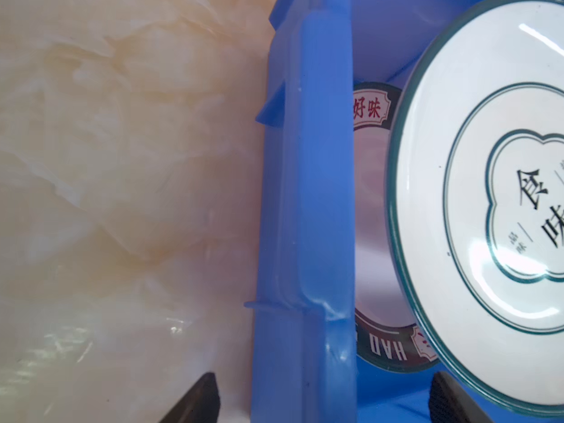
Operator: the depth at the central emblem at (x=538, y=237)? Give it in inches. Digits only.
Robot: 5.1
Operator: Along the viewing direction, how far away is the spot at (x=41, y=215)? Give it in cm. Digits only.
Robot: 14.6
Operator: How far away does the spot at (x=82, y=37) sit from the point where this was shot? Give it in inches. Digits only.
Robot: 6.5
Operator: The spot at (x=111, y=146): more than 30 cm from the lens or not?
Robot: no
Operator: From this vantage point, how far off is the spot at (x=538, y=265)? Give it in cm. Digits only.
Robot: 13.1
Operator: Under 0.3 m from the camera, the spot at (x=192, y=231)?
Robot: yes
